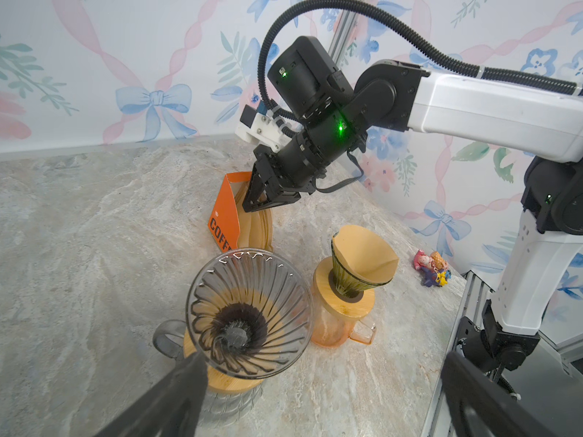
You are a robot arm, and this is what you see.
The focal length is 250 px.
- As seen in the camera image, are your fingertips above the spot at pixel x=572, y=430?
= yes
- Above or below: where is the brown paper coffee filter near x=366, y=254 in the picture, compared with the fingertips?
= above
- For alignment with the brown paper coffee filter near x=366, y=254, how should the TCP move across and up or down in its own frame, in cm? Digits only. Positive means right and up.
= (+6.2, -11.6)
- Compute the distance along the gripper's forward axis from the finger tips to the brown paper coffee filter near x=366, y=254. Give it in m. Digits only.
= 0.248
